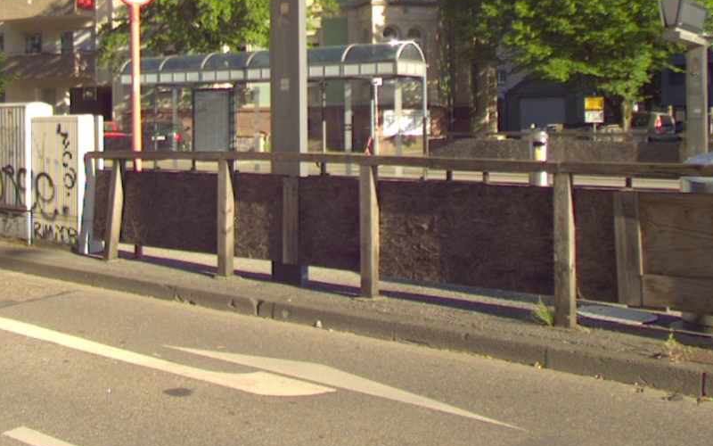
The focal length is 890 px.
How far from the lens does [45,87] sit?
4058 cm

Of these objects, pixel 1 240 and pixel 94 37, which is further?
pixel 94 37

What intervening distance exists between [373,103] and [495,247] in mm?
14520

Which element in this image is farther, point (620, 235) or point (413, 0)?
point (413, 0)

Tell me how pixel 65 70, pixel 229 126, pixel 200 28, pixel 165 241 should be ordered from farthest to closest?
pixel 65 70 → pixel 200 28 → pixel 229 126 → pixel 165 241

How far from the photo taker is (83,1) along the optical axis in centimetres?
3848

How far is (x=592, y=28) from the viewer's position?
1270 inches

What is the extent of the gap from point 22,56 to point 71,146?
35.9 m

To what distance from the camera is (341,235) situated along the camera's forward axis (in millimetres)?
6797

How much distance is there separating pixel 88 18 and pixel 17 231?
1282 inches

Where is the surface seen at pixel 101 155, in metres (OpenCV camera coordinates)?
(-2.43, -0.60, 8.24)

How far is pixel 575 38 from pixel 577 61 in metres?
5.27

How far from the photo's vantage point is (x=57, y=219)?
339 inches

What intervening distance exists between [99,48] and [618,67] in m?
22.2

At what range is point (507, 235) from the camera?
6.07m

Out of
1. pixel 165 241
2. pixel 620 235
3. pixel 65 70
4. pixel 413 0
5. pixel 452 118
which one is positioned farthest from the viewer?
pixel 452 118

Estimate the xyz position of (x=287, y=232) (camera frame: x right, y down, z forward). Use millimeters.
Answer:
(-554, 71, 7038)

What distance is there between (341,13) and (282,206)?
29360mm

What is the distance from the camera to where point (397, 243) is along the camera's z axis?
6487mm

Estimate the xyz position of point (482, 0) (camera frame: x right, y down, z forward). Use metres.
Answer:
(4.40, -7.64, 31.65)

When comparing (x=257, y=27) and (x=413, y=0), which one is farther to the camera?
(x=413, y=0)

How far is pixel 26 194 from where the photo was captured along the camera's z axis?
8.80 metres

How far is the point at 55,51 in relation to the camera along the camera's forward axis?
132ft
